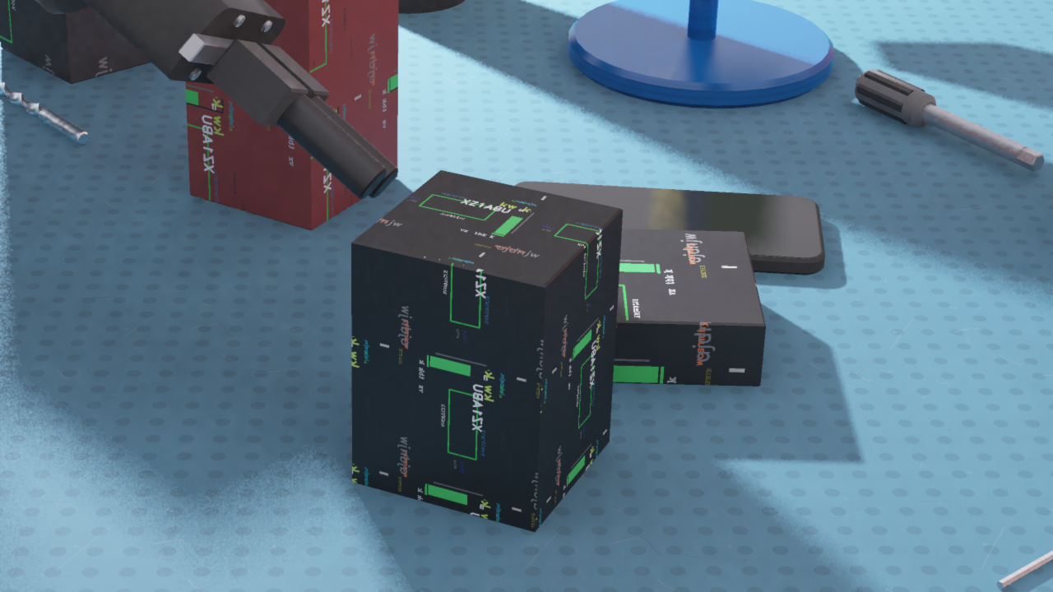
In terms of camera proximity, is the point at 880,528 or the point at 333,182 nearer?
the point at 880,528

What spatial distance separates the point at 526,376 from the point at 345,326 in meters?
0.178

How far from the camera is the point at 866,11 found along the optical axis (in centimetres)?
127.7

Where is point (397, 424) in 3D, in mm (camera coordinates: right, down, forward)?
(-46, 46, 781)

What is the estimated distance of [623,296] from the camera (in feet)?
2.887

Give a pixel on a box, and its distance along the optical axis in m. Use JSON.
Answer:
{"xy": [484, 346], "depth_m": 0.752}

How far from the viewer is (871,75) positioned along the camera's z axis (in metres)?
1.134

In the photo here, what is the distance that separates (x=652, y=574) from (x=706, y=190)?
326 mm

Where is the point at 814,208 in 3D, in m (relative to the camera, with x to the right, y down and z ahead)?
(0.132, -0.040, 1.010)

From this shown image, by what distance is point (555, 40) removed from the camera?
3.991ft

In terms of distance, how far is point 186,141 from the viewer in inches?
42.31

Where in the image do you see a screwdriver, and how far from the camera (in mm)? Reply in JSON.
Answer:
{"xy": [925, 112], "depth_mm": 1109}

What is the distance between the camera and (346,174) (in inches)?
31.21

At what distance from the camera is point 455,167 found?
105.8 centimetres

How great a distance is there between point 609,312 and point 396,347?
8.3cm

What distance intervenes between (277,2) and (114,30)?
22.2 cm

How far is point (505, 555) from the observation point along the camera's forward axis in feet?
2.504

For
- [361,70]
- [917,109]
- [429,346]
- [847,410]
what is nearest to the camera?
[429,346]

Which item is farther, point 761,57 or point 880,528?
point 761,57
